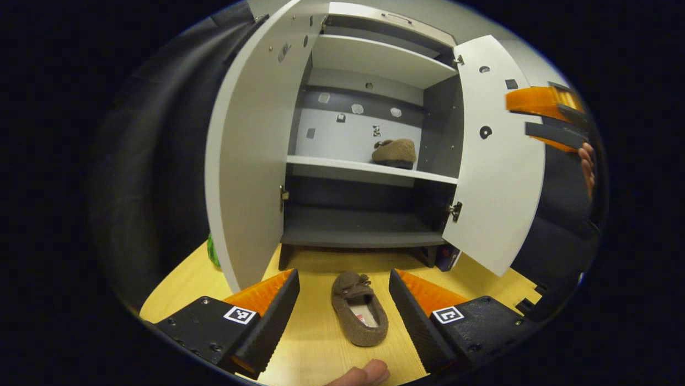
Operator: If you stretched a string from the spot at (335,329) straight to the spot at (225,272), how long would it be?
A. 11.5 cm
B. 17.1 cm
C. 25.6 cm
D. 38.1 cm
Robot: C
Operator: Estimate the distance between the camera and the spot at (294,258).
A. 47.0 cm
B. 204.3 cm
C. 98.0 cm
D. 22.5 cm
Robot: A
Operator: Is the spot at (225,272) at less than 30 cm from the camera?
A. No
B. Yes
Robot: B
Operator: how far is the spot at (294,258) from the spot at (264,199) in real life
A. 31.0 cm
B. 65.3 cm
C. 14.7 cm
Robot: A
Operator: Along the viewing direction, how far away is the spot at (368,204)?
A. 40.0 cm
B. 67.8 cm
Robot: B
